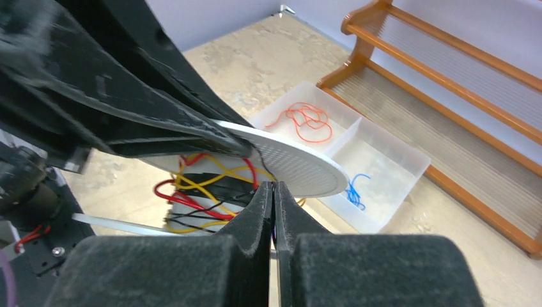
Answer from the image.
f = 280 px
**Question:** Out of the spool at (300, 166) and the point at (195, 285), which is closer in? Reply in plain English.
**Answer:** Of the spool at (300, 166) and the point at (195, 285), the one in front from the camera's view is the point at (195, 285).

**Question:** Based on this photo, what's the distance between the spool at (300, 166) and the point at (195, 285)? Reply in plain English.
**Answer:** The distance separating the spool at (300, 166) and the point at (195, 285) is roughly 15.8 cm.

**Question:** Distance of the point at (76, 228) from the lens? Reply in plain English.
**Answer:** Relative to the camera, the point at (76, 228) sits at a depth of 42.2 cm.

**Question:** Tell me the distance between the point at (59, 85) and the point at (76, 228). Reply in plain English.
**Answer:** The point at (76, 228) lies at a distance from the point at (59, 85) of about 43.4 cm.

